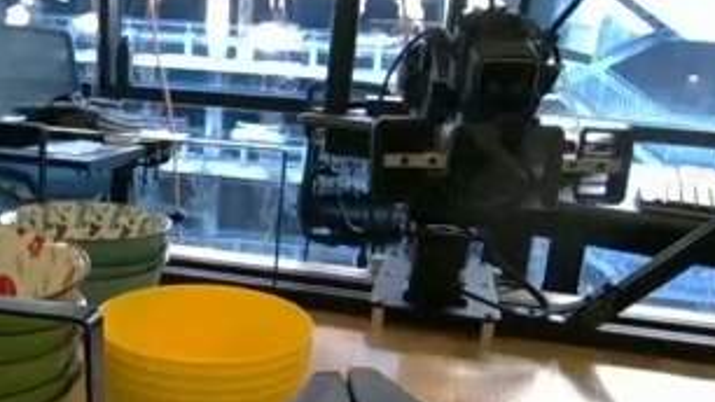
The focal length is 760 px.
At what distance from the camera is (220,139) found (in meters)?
3.230

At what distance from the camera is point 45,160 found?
1900 mm

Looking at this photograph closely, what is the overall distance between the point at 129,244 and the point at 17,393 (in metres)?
0.212

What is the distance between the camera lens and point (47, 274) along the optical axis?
0.365m

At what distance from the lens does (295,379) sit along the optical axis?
1.272 feet

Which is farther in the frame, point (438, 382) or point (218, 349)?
point (438, 382)

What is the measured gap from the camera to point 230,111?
321.2 cm

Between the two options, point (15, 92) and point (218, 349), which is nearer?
point (218, 349)

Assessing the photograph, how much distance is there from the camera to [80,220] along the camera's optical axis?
0.548 meters

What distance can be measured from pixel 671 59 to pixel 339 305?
2588mm

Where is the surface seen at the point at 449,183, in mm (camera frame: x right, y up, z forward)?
(68, 12, 594)

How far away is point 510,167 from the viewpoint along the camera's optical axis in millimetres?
564

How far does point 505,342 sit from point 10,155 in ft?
5.189

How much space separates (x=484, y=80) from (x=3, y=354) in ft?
1.336

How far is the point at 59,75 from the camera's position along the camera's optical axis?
302.5 cm

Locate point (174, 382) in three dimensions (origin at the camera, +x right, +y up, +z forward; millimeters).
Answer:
(-88, -87, 349)

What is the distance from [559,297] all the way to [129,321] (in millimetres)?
542

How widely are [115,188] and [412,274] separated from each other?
1.669m

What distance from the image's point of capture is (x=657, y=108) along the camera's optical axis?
3.039 m

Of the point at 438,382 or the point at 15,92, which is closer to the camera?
the point at 438,382

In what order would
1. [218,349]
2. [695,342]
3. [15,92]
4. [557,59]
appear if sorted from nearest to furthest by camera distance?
1. [218,349]
2. [557,59]
3. [695,342]
4. [15,92]

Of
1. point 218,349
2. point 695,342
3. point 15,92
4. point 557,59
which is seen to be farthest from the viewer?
point 15,92

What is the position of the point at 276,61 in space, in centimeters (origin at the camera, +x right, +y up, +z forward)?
(-34.2, 56.7, 316.8)
